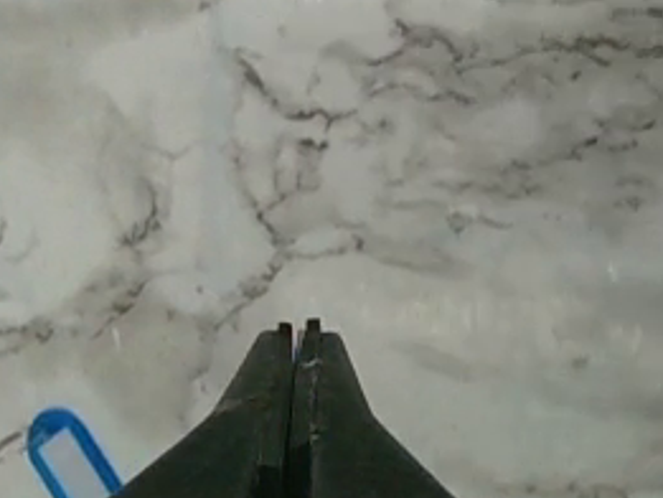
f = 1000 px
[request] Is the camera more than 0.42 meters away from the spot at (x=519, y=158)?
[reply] nope
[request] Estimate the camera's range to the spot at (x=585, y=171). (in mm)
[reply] approx. 196 millimeters
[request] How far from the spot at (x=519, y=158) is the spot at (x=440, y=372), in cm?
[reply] approx. 5.1 centimeters
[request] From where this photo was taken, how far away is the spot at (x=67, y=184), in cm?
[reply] approx. 25.8 centimeters
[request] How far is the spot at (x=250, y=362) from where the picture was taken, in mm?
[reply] approx. 133 millimeters
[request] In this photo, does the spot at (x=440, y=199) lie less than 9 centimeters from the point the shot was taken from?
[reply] nope
